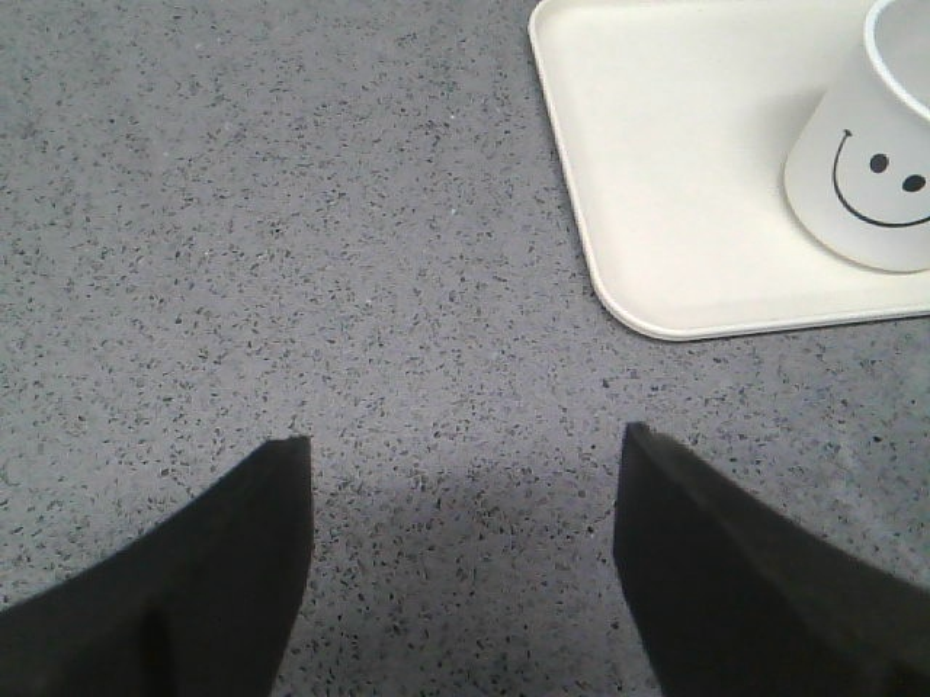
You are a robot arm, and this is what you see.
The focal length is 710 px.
The white mug at <858, 167> within 46 cm of the fingers' ends? True or false? -> True
